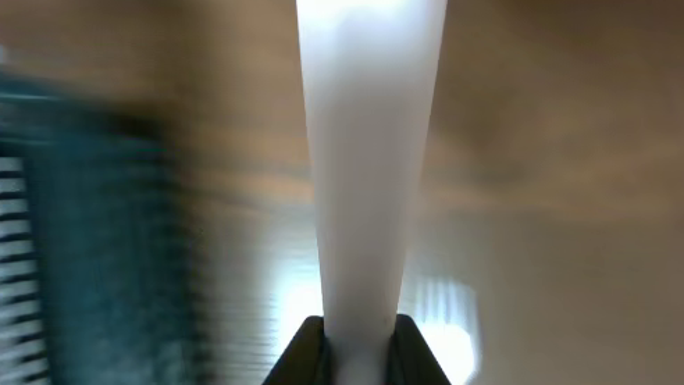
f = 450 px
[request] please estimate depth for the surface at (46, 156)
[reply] 0.240 meters
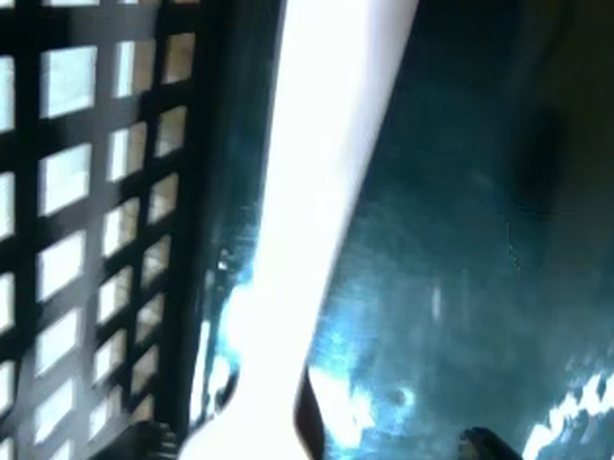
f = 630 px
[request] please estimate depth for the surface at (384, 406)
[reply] 0.141 meters
